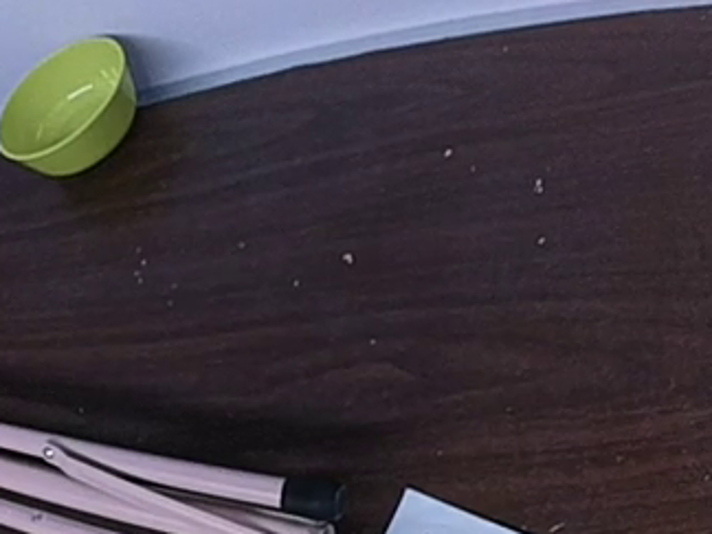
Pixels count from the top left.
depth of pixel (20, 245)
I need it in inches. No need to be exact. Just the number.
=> 20
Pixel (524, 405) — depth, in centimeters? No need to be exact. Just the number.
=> 35
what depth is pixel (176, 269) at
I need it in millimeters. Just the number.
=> 450
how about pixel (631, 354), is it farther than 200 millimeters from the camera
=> yes
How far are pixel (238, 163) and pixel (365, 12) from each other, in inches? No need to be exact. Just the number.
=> 6
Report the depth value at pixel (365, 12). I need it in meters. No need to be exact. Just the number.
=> 0.50
